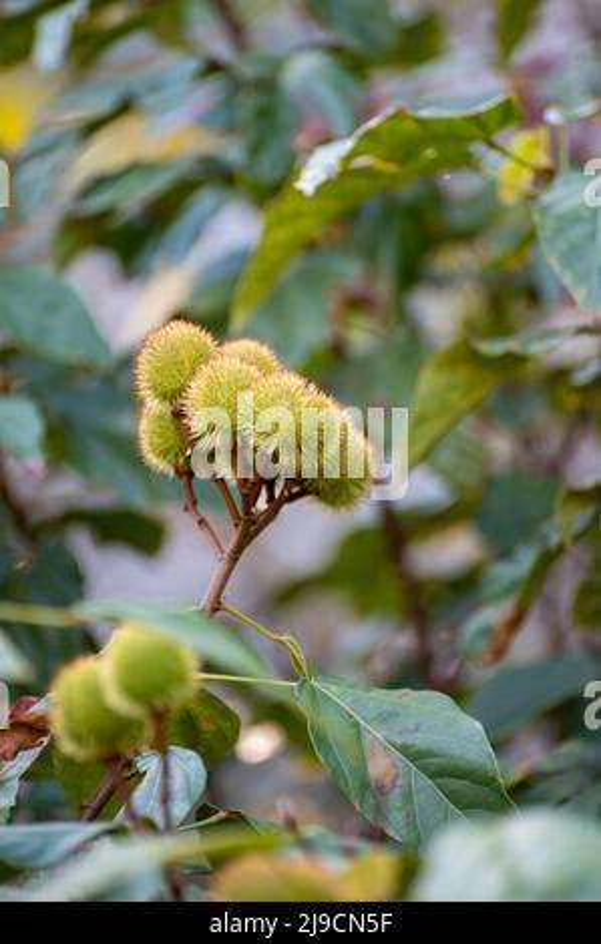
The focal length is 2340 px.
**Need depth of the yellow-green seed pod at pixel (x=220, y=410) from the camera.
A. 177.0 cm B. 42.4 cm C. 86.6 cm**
C

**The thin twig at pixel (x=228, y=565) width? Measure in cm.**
0.6 cm

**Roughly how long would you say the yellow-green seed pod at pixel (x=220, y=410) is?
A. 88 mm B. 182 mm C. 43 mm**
C

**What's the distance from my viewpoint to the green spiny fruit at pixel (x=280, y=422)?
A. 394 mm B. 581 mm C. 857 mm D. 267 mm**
C

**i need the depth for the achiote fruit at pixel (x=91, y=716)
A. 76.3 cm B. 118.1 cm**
A

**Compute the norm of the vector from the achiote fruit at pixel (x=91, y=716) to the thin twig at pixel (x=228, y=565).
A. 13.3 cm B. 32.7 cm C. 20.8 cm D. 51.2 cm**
A

